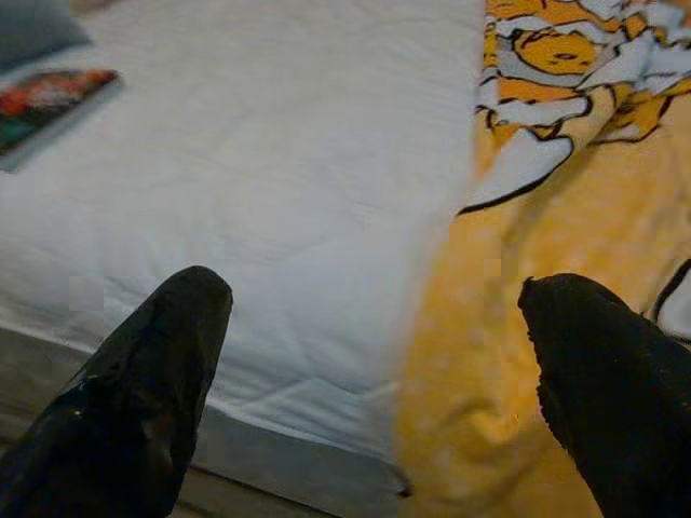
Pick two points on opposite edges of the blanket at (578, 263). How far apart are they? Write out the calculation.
Real size ≈ 14.2 cm
Opposite edges: (449, 235), (673, 285)
Apparent size = √((673 - 449)² + (285 - 235)²) = 230 px
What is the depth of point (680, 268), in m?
0.28
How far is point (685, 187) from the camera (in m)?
0.33
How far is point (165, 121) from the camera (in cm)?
49.2
